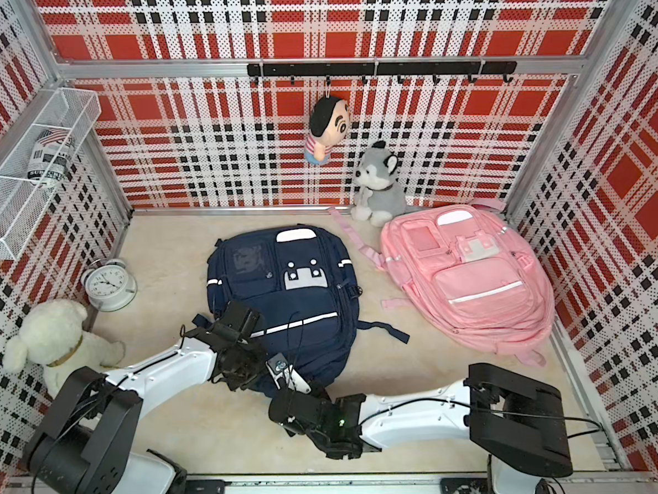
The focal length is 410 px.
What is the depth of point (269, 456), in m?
0.807
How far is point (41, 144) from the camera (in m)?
0.780
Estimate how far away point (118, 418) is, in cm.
44.0
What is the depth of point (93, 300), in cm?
100.9
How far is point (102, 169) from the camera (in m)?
1.113
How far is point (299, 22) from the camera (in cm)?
85.9
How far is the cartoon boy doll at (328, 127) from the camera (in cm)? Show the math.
Opposite edges: (324, 158), (332, 96)
Real span ≈ 14.8 cm
Span in the image = √((332 − 324)² + (158 − 96)²) = 63 px
Distance = focal length × real span / span in the image = 410 × 14.8 / 63 = 96.3 cm
